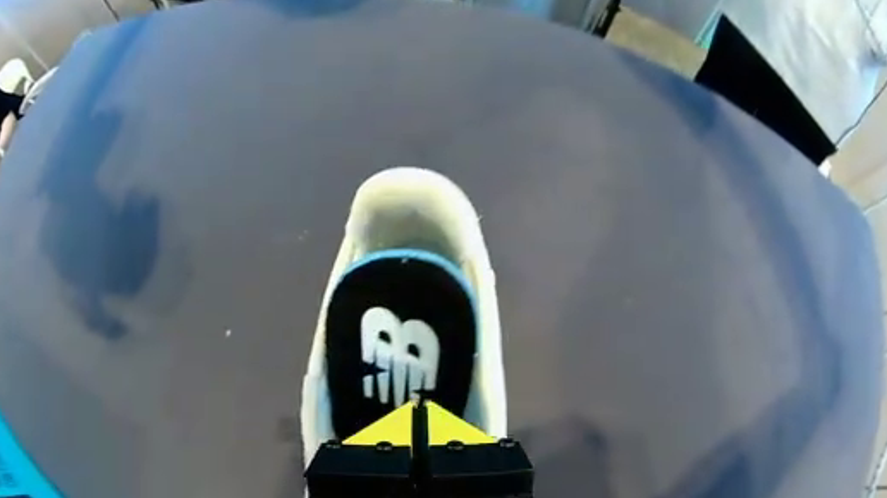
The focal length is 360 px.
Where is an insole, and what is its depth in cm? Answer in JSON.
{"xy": [399, 318], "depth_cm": 12.3}
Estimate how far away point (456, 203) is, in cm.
12.6
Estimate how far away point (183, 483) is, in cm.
18.7
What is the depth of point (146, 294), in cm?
23.0
